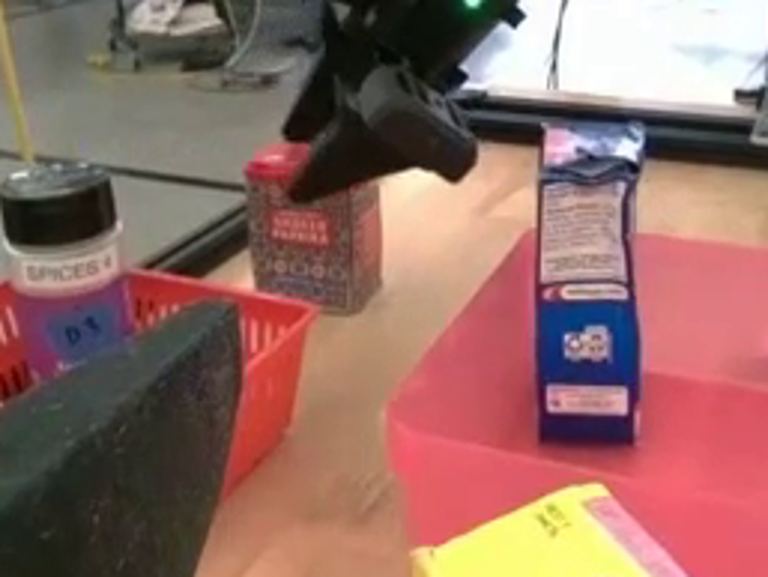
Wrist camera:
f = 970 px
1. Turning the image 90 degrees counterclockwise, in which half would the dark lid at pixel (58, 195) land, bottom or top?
Bottom
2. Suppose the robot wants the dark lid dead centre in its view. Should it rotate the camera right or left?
Left
